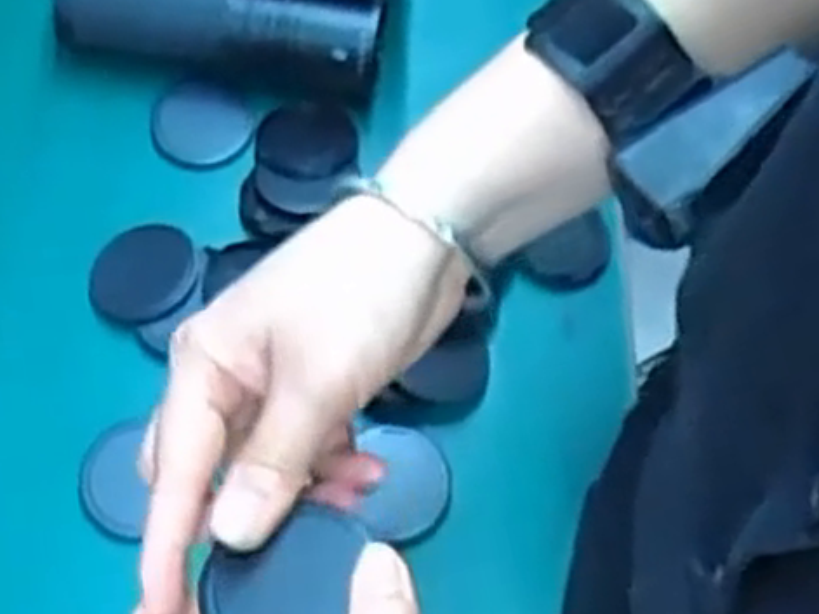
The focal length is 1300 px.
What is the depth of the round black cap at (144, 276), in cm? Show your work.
Edges: (88, 273), (200, 273)
Actual span ~ 5.2 cm
Span in the image = 200 - 88 = 112 px
Depth = focal length * actual span / span in the image = 1300 * 5.2 / 112 = 60.4 cm
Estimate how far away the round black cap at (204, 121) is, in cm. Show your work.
Edges: (150, 125), (257, 125)
Actual span ~ 5.4 cm
Span in the image = 257 - 150 = 107 px
Depth = focal length * actual span / span in the image = 1300 * 5.4 / 107 = 65.6 cm
